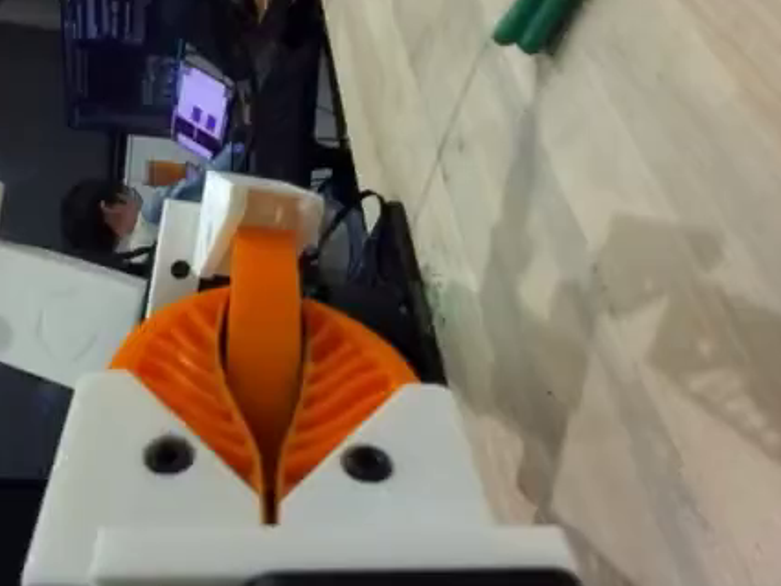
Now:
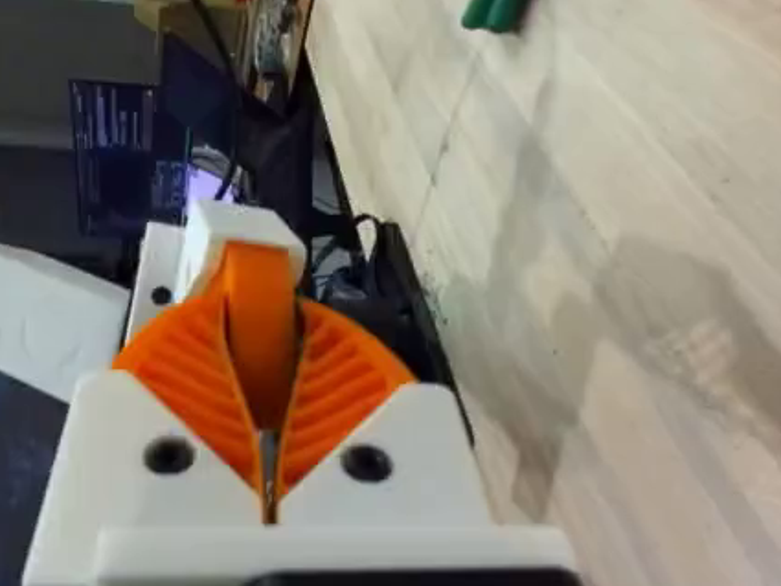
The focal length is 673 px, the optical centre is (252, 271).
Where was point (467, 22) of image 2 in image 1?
[499, 37]
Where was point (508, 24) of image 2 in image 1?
[540, 46]
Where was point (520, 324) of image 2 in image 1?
[518, 349]
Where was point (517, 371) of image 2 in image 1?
[509, 392]
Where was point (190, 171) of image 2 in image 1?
[183, 69]
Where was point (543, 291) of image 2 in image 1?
[543, 326]
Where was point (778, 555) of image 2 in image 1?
out of view
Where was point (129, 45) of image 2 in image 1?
out of view
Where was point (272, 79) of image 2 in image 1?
out of view
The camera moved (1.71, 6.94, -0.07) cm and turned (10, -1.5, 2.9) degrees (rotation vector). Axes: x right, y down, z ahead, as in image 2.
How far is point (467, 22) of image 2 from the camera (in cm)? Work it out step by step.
Match in image 1: (499, 37)
Lens distortion: small
Without the rotation = (499, 37) rotated by (-10, 1.5, -2.9) degrees = (499, 149)
Disparity in y = 149 - 22 = 127 px
Pixels from centre = 149 - 271 = -122 px
Depth = (focal length * move down - pixels from centre * move ahead) / disparity = (673 * 6.94 - (-122) * (-0.07)) / 127 = (4670.62 - 8.54) / 127 = 4662.08 / 127 = 36.7 cm
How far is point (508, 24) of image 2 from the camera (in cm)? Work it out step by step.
Match in image 1: (540, 46)
Lens distortion: small
Without the rotation = (540, 46) rotated by (-10, 1.5, -2.9) degrees = (540, 155)
Disparity in y = 155 - 24 = 131 px
Pixels from centre = 155 - 271 = -116 px
Depth = (focal length * move down - pixels from centre * move ahead) / disparity = (673 * 6.94 - (-116) * (-0.07)) / 131 = (4670.62 - 8.12) / 131 = 4662.5 / 131 = 35.6 cm
